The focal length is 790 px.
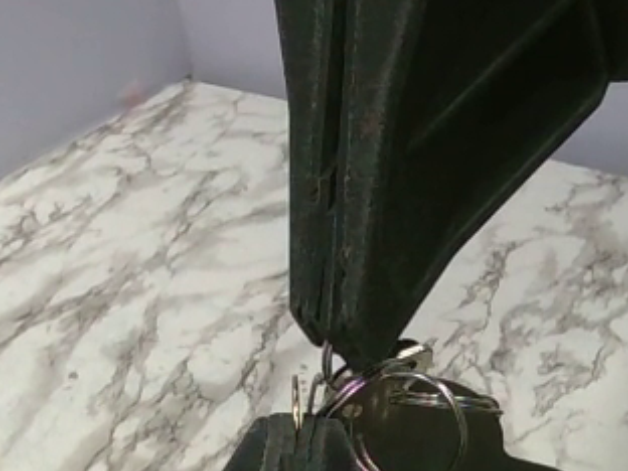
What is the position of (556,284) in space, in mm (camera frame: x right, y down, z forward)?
(191, 39, 615)

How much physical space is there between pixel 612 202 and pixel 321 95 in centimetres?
62.6

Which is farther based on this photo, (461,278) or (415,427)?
(461,278)

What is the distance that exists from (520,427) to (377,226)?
0.40 meters

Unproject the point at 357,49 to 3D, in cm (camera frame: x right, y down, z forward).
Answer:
(0.7, -3.1, 13.6)

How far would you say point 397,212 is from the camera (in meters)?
0.14

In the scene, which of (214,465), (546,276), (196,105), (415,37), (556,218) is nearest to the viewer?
(415,37)

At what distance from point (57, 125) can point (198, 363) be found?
1.407ft

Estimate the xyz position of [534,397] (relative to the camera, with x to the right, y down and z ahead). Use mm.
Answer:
(148, 108, 515)

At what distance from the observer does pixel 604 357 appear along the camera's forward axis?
54.2cm

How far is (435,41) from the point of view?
14.3 centimetres

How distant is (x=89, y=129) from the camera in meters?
0.91

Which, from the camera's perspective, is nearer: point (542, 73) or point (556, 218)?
point (542, 73)

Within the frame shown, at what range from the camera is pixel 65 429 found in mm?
521

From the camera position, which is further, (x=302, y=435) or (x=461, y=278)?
(x=461, y=278)

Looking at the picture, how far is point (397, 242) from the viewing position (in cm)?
14.4

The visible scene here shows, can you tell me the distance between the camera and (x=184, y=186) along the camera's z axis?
0.79 m

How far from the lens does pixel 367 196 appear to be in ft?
0.45

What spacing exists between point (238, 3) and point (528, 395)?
0.62 m

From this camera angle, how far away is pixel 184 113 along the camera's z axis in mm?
931

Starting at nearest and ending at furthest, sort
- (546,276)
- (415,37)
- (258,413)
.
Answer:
(415,37) → (258,413) → (546,276)

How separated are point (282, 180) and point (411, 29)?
656 millimetres

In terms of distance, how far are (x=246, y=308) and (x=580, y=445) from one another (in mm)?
271
